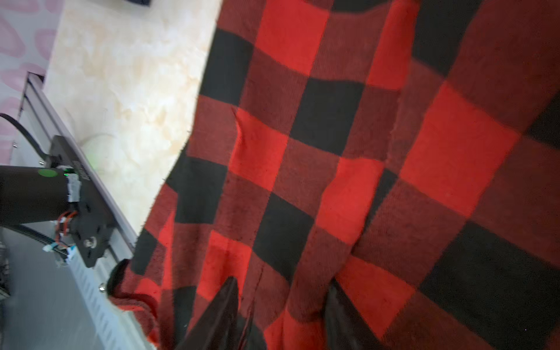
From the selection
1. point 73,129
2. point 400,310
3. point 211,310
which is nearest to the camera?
point 211,310

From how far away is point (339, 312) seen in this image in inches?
2.73

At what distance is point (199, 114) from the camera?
0.12 m

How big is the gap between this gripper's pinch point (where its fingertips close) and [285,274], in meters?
0.02

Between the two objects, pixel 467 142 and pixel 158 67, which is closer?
pixel 467 142

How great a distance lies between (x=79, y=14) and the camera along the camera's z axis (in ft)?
0.97

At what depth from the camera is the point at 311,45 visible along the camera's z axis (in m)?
0.11

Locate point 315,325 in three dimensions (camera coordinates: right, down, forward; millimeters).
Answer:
(18, 68, 94)

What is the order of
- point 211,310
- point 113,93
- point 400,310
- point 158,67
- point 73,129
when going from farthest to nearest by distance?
point 73,129 → point 113,93 → point 158,67 → point 400,310 → point 211,310

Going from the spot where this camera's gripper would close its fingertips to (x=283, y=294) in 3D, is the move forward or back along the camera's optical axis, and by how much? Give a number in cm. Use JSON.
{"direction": "forward", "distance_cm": 1.8}

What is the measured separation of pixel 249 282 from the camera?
12.6 centimetres

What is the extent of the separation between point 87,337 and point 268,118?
34.0 centimetres

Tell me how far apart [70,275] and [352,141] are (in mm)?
394

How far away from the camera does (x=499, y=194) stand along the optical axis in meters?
0.08

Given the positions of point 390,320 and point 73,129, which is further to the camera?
point 73,129

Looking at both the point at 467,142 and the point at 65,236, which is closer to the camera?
the point at 467,142

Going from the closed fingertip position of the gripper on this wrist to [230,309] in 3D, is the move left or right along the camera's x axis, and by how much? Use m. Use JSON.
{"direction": "left", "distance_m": 0.020}

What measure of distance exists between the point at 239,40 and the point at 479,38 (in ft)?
0.36

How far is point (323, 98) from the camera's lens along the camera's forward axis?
109 millimetres

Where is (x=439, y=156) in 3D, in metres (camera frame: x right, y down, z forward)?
(0.067, -0.007, 0.082)

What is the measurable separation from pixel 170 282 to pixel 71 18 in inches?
17.04

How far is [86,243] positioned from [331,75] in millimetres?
306

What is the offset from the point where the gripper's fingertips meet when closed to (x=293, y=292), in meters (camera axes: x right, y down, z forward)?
(0.009, 0.005, 0.005)

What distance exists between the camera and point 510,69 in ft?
0.24

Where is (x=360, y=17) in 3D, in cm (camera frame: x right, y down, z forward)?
(4.2, -7.4, 9.9)

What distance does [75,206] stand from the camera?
0.25 m

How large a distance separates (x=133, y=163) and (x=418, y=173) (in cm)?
26.0
